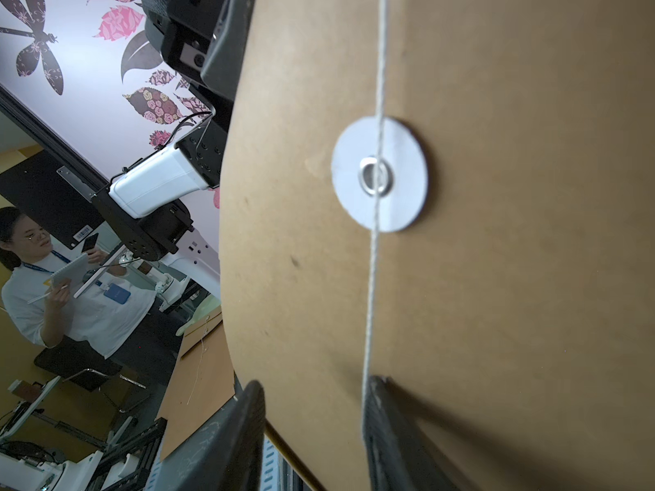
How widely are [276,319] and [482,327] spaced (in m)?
0.077

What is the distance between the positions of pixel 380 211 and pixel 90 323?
1710 mm

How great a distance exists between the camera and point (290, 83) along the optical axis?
0.242ft

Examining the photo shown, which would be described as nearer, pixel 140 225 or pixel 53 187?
pixel 140 225

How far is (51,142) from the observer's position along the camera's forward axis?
2.067 feet

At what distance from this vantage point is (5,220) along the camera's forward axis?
1.209 m

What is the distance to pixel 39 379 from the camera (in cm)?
213.8

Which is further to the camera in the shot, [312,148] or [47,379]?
[47,379]

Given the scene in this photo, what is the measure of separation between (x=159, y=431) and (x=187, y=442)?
0.497 ft

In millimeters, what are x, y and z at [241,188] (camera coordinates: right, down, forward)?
(-34, -21, 105)

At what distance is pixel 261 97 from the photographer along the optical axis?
8.5 cm

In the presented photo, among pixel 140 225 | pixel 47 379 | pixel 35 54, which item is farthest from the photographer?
pixel 47 379

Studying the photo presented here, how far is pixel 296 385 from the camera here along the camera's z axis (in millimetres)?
122

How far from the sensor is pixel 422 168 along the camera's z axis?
5.5 cm

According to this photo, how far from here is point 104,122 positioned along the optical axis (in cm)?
64.0

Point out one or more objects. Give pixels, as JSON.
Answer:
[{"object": "thin string", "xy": [371, 297]}]

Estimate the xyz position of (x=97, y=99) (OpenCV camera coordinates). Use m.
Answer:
(-0.549, -0.324, 0.616)

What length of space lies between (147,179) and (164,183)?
0.085 ft
